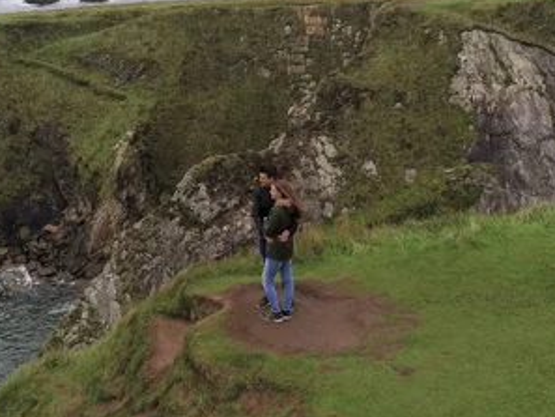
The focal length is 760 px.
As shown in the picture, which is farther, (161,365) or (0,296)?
(0,296)

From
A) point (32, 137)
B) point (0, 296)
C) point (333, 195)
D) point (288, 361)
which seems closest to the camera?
point (288, 361)

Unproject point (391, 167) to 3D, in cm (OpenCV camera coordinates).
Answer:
(631, -229, 4192)

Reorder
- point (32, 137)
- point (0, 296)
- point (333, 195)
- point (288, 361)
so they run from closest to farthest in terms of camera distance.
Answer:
point (288, 361) < point (333, 195) < point (0, 296) < point (32, 137)

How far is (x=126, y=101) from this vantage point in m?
62.6

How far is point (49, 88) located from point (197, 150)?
49.3 feet

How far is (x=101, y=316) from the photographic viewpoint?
1384 inches

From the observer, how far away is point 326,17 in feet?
211

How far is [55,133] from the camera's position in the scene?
201 ft

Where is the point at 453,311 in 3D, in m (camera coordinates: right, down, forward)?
(3.95, 2.30, 17.16)

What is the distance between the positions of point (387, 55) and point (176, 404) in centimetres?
3741

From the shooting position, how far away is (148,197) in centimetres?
5712

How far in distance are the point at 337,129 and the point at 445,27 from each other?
12.8 metres

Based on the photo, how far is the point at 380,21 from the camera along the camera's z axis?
54.3 metres

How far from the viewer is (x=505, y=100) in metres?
45.7

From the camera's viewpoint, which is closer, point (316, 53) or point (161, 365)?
point (161, 365)

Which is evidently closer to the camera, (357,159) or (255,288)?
(255,288)

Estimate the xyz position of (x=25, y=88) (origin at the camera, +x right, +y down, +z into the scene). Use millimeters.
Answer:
(-21678, -10281, 64422)

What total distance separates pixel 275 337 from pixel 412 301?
3.43 meters

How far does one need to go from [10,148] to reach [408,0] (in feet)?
111

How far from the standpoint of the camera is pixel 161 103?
2448 inches

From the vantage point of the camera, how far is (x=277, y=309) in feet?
57.0

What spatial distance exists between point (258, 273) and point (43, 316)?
2973 centimetres
